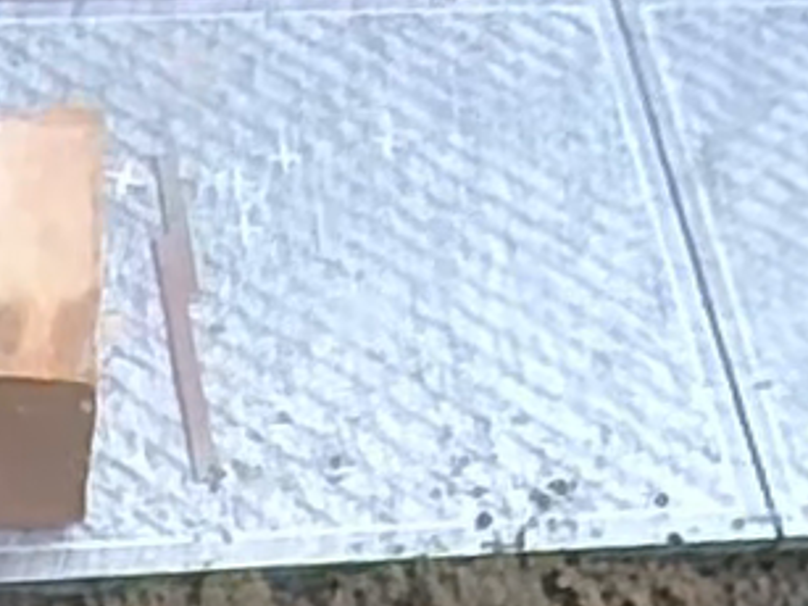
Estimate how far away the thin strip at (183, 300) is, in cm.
74.4
